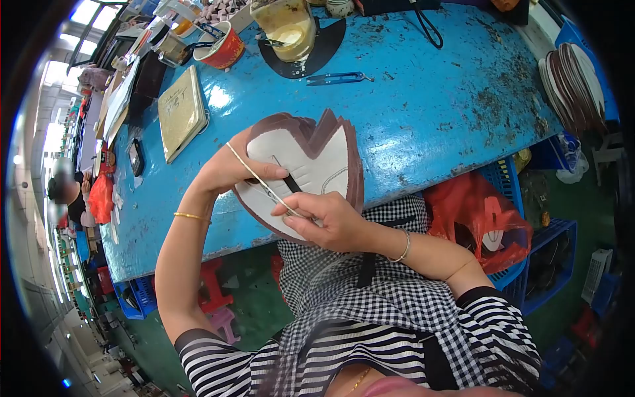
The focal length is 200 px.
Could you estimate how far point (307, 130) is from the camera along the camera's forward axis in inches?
10.48

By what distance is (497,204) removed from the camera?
1.540 feet

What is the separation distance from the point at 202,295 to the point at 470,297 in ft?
6.253

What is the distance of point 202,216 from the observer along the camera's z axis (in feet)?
0.817

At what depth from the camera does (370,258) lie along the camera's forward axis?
0.364 meters

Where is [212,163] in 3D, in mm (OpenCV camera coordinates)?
(-140, -52, 235)

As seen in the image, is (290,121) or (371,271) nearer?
(290,121)

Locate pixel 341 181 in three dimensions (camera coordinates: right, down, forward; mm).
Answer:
(31, -31, 285)

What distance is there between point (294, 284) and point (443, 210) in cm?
40.6

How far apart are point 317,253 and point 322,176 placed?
238 millimetres

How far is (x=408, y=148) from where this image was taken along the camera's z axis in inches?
11.93

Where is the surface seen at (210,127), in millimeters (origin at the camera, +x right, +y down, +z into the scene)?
(-257, -177, 403)

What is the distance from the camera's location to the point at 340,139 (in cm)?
25.7

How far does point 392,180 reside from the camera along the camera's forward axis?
0.311 metres

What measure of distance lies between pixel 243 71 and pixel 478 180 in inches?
30.36

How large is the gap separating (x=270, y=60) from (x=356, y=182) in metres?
0.328

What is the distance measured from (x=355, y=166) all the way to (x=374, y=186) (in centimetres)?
4.5

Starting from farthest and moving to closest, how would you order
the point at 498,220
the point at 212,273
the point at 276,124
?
the point at 212,273 > the point at 498,220 > the point at 276,124

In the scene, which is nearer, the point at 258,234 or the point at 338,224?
the point at 338,224

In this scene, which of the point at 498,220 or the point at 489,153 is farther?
the point at 498,220

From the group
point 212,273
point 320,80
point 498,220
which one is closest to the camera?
point 320,80

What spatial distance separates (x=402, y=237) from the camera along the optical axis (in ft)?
0.904

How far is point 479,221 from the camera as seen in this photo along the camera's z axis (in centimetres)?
40.0
